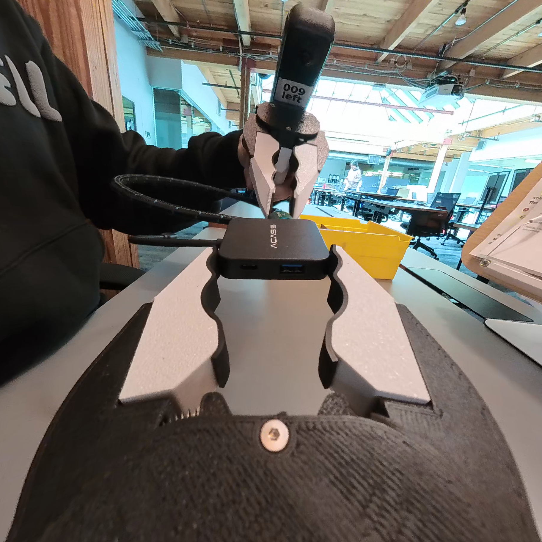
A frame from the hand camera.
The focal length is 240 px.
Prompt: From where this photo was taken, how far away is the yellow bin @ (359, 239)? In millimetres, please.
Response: 483 millimetres

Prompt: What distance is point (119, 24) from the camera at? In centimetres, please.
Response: 361.1 centimetres

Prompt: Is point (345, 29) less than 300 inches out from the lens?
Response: yes

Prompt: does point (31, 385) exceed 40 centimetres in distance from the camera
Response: no

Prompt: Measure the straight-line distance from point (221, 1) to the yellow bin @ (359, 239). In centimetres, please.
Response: 528.6 centimetres

